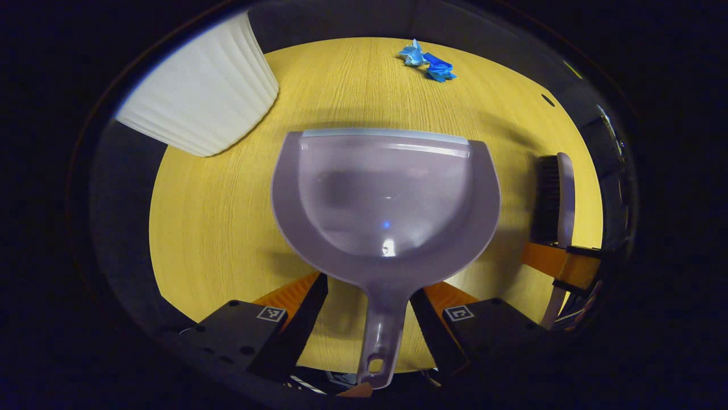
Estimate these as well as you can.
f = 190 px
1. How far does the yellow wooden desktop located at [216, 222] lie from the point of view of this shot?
17.3 centimetres
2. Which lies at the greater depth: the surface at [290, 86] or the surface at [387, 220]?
the surface at [290, 86]
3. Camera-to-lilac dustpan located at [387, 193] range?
15.3 centimetres
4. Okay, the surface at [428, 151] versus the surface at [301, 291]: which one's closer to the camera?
the surface at [301, 291]
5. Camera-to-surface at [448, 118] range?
19.4 centimetres
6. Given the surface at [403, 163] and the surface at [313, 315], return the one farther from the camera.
the surface at [403, 163]
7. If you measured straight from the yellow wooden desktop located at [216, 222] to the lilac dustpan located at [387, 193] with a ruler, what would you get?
20.8 centimetres
